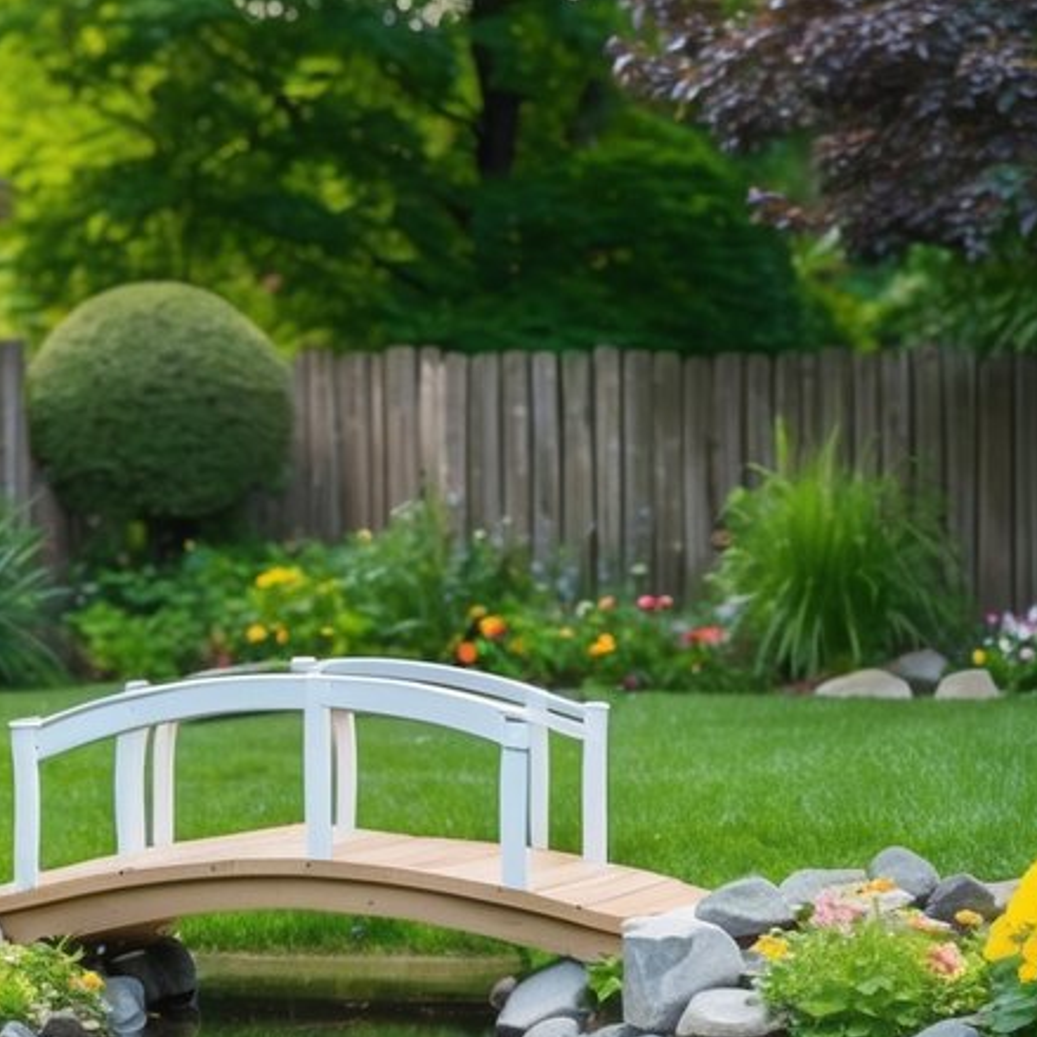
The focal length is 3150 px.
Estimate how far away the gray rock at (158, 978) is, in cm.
1050.8
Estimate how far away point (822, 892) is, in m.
9.438
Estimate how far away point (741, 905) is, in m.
9.320
